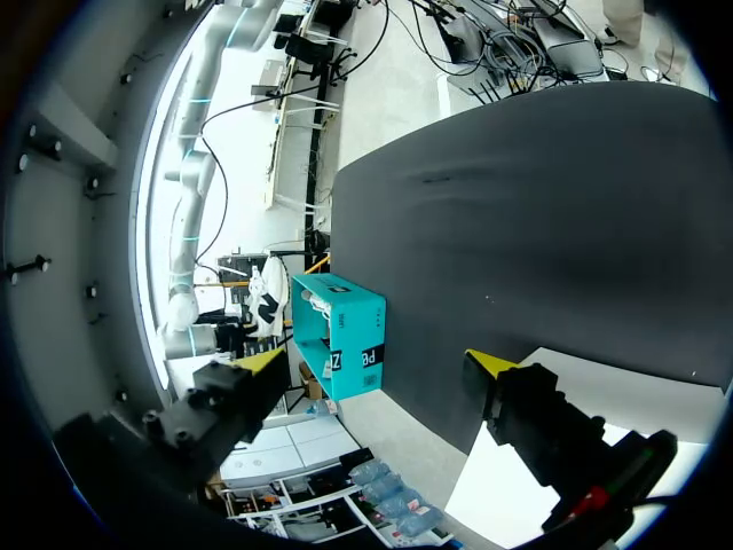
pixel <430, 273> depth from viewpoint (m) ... 0.49
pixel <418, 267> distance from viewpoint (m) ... 0.52
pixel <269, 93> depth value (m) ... 2.42
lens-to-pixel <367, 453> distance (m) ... 2.31
